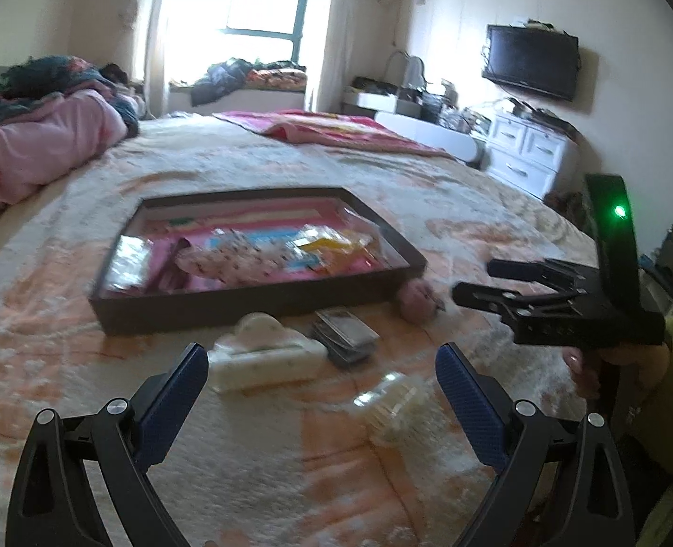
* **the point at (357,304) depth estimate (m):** 0.262
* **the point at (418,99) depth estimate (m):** 2.274
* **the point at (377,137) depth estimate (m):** 1.052
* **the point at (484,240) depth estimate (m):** 0.452
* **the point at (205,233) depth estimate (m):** 0.337
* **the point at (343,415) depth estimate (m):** 0.170
